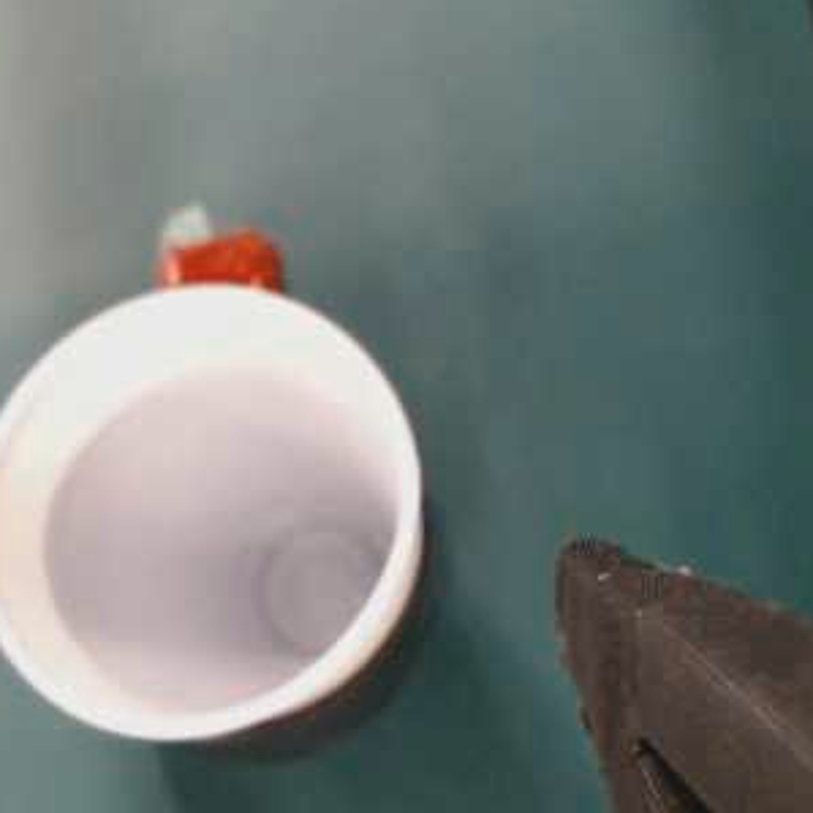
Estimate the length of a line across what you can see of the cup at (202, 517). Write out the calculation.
Real size ≈ 7.9 cm
Endpoints: (39, 690), (362, 348)
Size in pixels = √((362 − 39)² + (690 − 348)²) = 470 px
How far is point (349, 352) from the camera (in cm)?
28.7
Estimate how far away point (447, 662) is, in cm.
36.6
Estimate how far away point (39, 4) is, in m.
0.411
